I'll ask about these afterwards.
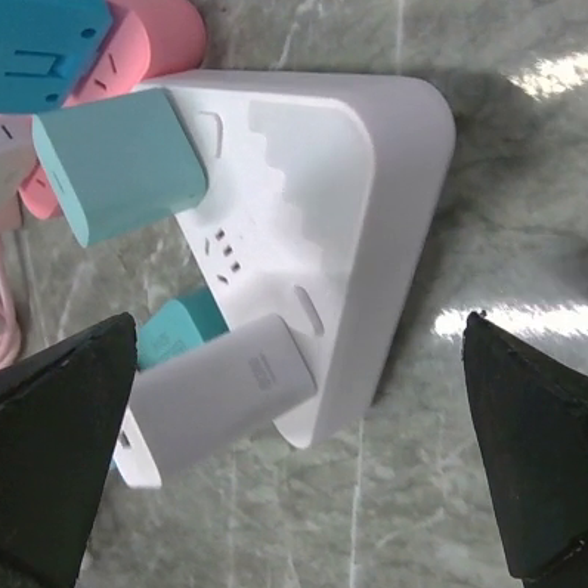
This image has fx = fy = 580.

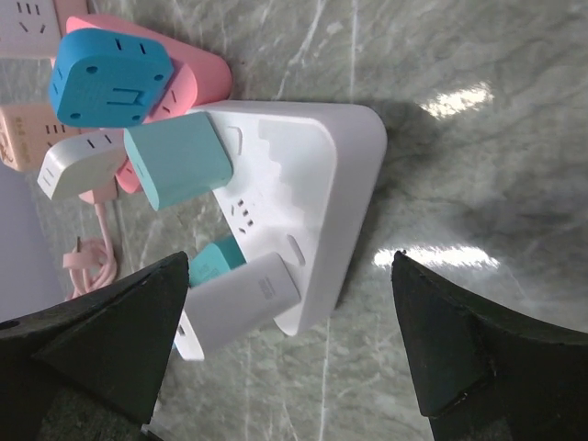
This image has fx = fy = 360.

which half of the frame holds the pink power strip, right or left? left
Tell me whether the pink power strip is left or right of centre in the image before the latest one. left
